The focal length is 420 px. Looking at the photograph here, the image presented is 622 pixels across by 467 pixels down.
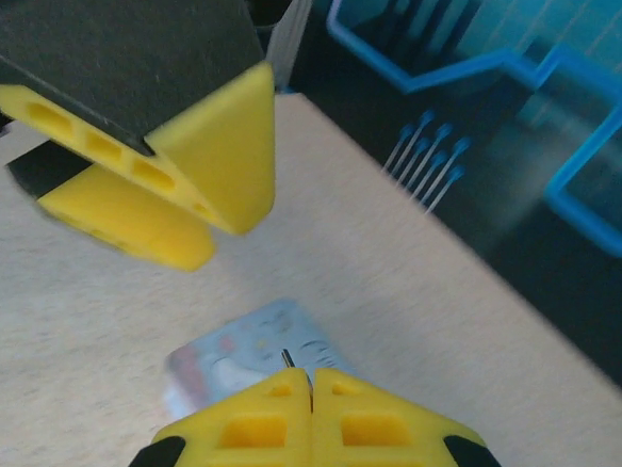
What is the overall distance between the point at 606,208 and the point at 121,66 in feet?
1.943

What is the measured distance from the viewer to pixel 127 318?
40.4cm

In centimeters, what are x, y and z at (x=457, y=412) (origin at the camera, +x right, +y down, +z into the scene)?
(15.9, 19.4, 45.2)

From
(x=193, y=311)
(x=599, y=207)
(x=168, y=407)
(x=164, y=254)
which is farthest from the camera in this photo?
(x=599, y=207)

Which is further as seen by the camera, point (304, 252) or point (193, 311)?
point (304, 252)

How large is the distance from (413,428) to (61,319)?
1.331 ft

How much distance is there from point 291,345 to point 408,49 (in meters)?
0.518

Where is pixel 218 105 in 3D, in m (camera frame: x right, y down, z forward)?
(-0.019, -0.027, 0.088)

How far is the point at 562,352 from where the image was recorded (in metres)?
0.570

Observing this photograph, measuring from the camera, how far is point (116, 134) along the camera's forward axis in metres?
0.080

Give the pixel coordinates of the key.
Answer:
[285, 357]

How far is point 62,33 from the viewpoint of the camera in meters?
0.076

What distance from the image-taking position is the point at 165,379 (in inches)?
14.82

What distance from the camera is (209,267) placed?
479 mm

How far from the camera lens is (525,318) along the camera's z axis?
595 mm

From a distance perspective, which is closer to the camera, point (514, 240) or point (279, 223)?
point (279, 223)

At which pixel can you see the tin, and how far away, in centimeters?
(243, 351), 33.8 centimeters

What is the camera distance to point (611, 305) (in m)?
0.536

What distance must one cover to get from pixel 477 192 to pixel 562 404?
303 mm
